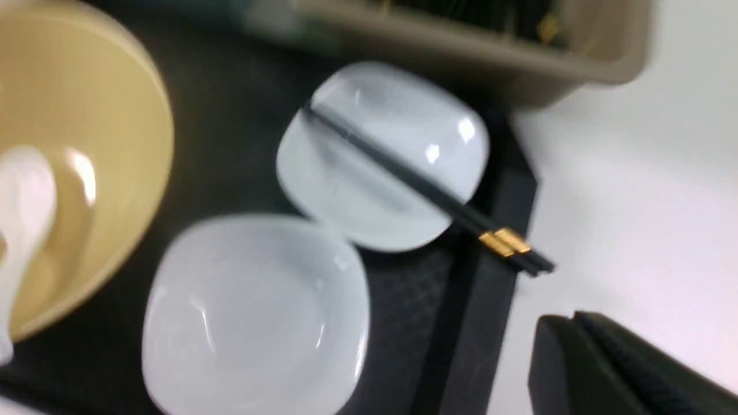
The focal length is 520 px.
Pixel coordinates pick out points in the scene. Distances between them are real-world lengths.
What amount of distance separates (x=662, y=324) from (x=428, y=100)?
0.711 feet

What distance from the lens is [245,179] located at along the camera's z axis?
37.9cm

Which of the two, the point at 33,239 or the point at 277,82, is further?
the point at 277,82

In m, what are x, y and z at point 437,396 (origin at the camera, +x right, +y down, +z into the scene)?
(0.034, 0.105, 0.305)

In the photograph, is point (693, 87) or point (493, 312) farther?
point (693, 87)

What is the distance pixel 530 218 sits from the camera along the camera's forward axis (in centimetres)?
34.6

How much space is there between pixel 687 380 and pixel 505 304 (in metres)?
0.240

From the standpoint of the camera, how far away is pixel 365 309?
0.317 metres

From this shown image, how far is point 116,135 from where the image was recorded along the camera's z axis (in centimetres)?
35.2

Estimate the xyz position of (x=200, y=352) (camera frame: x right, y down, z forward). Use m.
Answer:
(-0.109, 0.083, 0.321)

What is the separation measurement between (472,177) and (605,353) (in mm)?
261

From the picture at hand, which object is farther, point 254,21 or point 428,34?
point 254,21

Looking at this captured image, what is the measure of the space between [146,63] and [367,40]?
0.139 metres

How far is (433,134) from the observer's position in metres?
0.369

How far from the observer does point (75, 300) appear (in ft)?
0.881

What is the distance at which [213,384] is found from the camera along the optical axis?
31.5cm

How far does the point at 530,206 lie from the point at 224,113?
0.237 meters

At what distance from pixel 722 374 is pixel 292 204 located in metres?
0.304

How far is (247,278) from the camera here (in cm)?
33.8

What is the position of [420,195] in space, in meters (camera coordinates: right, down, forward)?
(0.027, -0.015, 0.357)

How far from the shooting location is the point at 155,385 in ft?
0.995
